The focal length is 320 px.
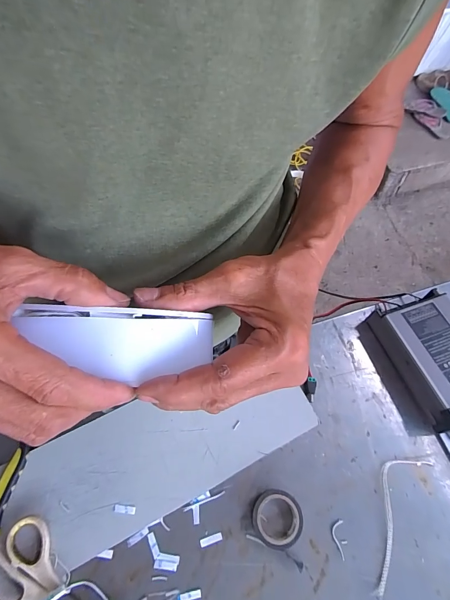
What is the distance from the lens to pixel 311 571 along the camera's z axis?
14.32 inches

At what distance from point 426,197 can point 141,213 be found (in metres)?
1.864

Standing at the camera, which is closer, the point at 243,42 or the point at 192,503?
the point at 243,42

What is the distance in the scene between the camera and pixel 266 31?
15.7 centimetres

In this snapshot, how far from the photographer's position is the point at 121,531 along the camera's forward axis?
1.220 ft

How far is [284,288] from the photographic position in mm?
206

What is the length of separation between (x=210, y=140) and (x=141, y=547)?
0.422 m

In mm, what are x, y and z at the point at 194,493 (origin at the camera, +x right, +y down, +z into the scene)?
(-37, 233, 391)

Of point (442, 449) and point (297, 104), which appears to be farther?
point (442, 449)

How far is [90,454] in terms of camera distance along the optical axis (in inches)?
16.04

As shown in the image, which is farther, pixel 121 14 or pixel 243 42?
pixel 243 42

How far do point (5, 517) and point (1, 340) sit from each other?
13.81 inches

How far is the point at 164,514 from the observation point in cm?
38.2

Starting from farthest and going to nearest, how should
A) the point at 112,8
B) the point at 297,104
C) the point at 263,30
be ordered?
the point at 297,104, the point at 263,30, the point at 112,8

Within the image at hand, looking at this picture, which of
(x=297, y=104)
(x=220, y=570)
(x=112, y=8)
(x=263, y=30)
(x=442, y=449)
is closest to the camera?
(x=112, y=8)

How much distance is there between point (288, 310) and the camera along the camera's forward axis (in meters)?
0.196

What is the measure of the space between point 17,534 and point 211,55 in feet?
1.573

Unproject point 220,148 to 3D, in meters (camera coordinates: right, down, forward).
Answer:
(-0.003, -0.093, 0.200)

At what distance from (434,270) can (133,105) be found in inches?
67.21

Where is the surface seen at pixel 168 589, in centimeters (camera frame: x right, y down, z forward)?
(-6.1, 31.3, 35.1)

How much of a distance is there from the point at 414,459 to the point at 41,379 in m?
0.458

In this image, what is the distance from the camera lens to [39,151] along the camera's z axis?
0.570ft

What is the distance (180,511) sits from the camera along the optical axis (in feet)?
1.257
